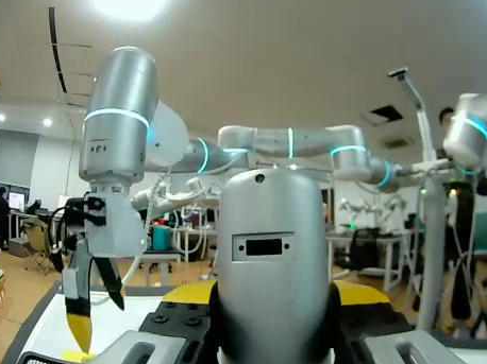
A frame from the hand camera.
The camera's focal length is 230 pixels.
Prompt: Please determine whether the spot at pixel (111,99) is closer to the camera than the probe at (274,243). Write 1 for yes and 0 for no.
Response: 0

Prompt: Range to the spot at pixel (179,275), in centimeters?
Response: 351.2 cm

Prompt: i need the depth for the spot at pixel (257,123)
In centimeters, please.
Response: 378.2 cm

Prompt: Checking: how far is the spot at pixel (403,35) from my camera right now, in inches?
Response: 52.6 in

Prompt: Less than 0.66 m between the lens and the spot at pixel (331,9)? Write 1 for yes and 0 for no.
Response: 0

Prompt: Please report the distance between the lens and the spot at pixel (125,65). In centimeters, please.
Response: 24.7 cm

